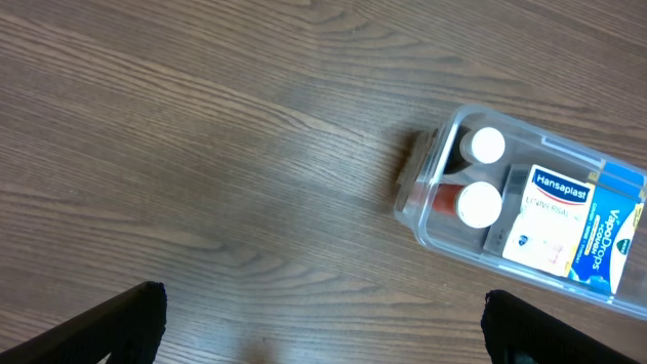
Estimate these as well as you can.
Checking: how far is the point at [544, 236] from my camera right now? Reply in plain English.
Measured from the camera, the point at [544, 236] is 36.2 centimeters away.
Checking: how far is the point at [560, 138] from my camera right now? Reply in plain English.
Measured from the camera, the point at [560, 138] is 30.2 centimeters away.
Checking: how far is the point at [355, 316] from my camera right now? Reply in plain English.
Measured from the camera, the point at [355, 316] is 38.3 centimeters away.
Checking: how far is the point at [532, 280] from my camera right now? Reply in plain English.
Measured from the camera, the point at [532, 280] is 34.3 centimeters away.
